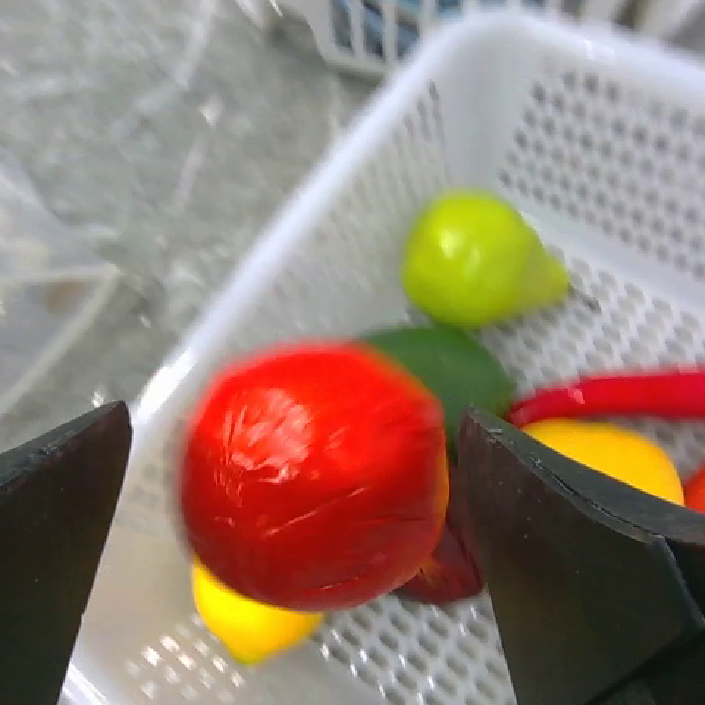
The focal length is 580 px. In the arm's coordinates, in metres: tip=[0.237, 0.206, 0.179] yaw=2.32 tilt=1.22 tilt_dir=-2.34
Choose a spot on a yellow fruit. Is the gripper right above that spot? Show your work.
Yellow fruit: at (620, 454)
Where the gripper would land: (290, 420)
Error right in the image ≈ 0.119 m
Error up in the image ≈ 0.007 m, ignoring height (the point only appears below the landing spot because of the viewpoint)
Image right, in the arm's axes = (cos(yaw), sin(yaw)) = (cos(2.32), sin(2.32)) = (-0.681, 0.732)
Image up, in the arm's axes = (-sin(yaw), cos(yaw)) = (-0.732, -0.681)
Move = error right * image right + error up * image up = 0.119 * (-0.681, 0.732) + 0.007 * (-0.732, -0.681) = (-0.086, 0.082) m
New position = tip + move = (0.237, 0.206) + (-0.086, 0.082) = (0.151, 0.288) m
Length of the move = sqrt((-0.086)^2 + 0.082^2) = 0.119 m
Lined up (within 0.02 m)? 0.119 >= 0.02, so no
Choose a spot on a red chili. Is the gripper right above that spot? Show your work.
Red chili: at (676, 392)
Where the gripper would land: (290, 420)
Error right in the image ≈ 0.158 m
Error up in the image ≈ 0.040 m
Image right, in the arm's axes = (cos(yaw), sin(yaw)) = (cos(2.32), sin(2.32)) = (-0.681, 0.732)
Image up, in the arm's axes = (-sin(yaw), cos(yaw)) = (-0.732, -0.681)
Move = error right * image right + error up * image up = 0.158 * (-0.681, 0.732) + 0.040 * (-0.732, -0.681) = (-0.137, 0.088) m
New position = tip + move = (0.237, 0.206) + (-0.137, 0.088) = (0.100, 0.294) m
Length of the move = sqrt((-0.137)^2 + 0.088^2) = 0.163 m
Lined up (within 0.02 m)? 0.163 >= 0.02, so no
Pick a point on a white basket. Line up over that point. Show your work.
White basket: at (624, 146)
Where the gripper would land: (290, 420)
Error right in the image ≈ 0.142 m
Error up in the image ≈ 0.154 m
Image right, in the arm's axes = (cos(yaw), sin(yaw)) = (cos(2.32), sin(2.32)) = (-0.681, 0.732)
Image up, in the arm's axes = (-sin(yaw), cos(yaw)) = (-0.732, -0.681)
Move = error right * image right + error up * image up = 0.142 * (-0.681, 0.732) + 0.154 * (-0.732, -0.681) = (-0.209, -0.001) m
New position = tip + move = (0.237, 0.206) + (-0.209, -0.001) = (0.028, 0.205) m
Length of the move = sqrt((-0.209)^2 + (-0.001)^2) = 0.209 m
Lined up to begin with (within 0.02 m)? 0.209 >= 0.02, so no
